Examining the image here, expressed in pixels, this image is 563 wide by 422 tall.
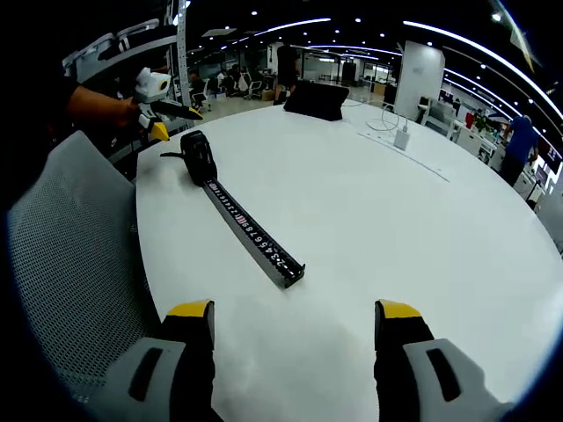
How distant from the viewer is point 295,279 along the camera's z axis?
17.6 centimetres

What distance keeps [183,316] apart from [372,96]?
6.25 m

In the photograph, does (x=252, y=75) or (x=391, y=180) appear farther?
(x=252, y=75)

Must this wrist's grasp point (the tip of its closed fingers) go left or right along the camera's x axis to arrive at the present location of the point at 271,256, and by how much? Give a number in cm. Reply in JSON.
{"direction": "left", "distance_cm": 2.2}

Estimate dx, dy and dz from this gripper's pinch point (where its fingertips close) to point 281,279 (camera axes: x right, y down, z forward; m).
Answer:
(-0.011, 0.002, 0.054)

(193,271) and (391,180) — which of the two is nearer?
(193,271)

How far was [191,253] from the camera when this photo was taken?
0.20 meters

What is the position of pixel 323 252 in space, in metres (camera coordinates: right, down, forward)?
(0.039, 0.042, 0.207)

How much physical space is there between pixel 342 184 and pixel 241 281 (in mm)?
219

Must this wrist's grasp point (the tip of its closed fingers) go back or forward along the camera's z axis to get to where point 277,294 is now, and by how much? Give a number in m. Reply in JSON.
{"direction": "forward", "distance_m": 0.047}

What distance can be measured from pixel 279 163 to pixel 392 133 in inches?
17.86

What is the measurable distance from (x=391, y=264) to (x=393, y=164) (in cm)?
26.5

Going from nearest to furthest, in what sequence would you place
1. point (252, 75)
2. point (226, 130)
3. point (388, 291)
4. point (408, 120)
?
1. point (388, 291)
2. point (226, 130)
3. point (408, 120)
4. point (252, 75)

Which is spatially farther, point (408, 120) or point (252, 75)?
point (252, 75)

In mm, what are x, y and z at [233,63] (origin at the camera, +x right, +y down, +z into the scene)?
(-1625, -4493, 3994)

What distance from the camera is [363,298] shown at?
0.17 m

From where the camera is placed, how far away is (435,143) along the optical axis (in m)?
0.52

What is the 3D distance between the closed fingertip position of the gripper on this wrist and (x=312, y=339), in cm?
5.4

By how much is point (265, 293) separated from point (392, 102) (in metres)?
6.25

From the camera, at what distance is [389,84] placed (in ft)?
13.30

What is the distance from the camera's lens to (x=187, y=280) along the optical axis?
0.18m

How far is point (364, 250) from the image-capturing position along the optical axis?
20.8cm

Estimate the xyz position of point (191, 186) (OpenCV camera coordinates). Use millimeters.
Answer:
(-174, -52, 301)

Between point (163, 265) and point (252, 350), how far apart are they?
14.8cm

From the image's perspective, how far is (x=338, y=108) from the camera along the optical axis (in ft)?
1.78

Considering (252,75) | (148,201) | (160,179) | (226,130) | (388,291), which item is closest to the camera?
(388,291)

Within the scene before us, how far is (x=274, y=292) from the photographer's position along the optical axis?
17.4 centimetres
